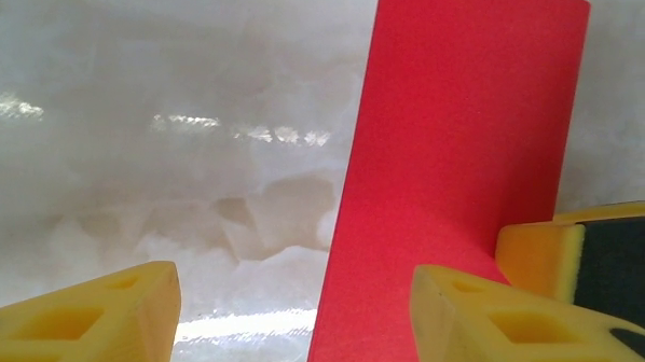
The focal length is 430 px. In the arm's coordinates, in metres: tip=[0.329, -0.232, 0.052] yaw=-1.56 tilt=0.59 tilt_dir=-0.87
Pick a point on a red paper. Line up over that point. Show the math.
Red paper: at (456, 158)
Going straight down, the gripper lands at: (237, 232)
Offset right in the picture ≈ 0.086 m
Offset up in the picture ≈ 0.016 m
Picture right, in the arm's axes = (cos(yaw), sin(yaw)) = (cos(-1.56), sin(-1.56)) = (0.011, -1.000)
Picture up, in the arm's axes = (-sin(yaw), cos(yaw)) = (1.000, 0.011)
Move = offset right × picture right + offset up × picture up = 0.086 × (0.011, -1.000) + 0.016 × (1.000, 0.011) = (0.017, -0.086) m
Goal = tip + move = (0.329, -0.232) + (0.017, -0.086) = (0.346, -0.318) m
Length of the move = √(0.017² + (-0.086)²) = 0.088 m
Lined up already (within 0.02 m)? 0.088 ≥ 0.02, so no
